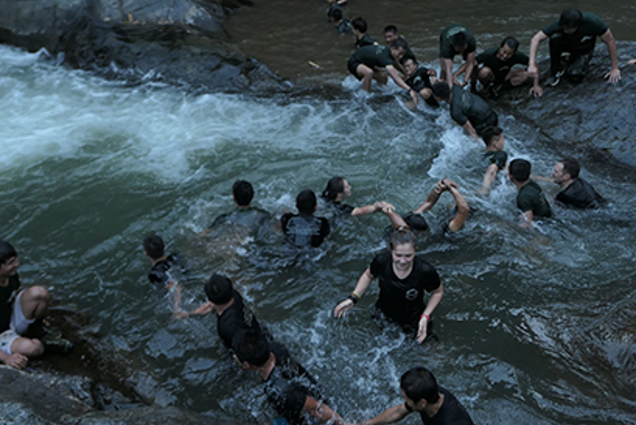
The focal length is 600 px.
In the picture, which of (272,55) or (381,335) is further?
(272,55)

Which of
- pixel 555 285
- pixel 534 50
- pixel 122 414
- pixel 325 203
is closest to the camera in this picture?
pixel 122 414

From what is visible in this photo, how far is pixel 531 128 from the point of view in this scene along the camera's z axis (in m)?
8.66

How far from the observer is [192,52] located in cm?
1118

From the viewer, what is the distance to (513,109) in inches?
360

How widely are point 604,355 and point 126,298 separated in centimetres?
454

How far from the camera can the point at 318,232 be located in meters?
6.40

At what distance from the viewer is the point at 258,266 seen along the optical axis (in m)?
6.51

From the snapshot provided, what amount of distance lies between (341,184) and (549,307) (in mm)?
2483

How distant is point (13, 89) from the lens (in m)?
11.0

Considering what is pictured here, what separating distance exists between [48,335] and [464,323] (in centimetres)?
378

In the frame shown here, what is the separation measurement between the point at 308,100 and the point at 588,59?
14.2 ft

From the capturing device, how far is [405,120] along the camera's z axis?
30.8 ft

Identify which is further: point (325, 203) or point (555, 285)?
point (325, 203)

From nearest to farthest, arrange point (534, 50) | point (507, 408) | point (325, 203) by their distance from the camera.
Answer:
point (507, 408) → point (325, 203) → point (534, 50)

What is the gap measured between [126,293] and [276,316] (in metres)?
1.67

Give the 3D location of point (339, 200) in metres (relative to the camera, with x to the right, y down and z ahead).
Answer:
(0.25, -0.14, 6.82)

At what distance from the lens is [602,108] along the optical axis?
8.26 meters

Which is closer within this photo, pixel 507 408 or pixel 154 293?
pixel 507 408

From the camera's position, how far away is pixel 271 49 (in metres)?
12.4

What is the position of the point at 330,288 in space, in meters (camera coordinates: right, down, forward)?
(0.13, 0.78, 6.18)

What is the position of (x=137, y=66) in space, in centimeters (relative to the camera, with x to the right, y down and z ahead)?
(-345, -280, 1122)

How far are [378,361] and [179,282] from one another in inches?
88.6
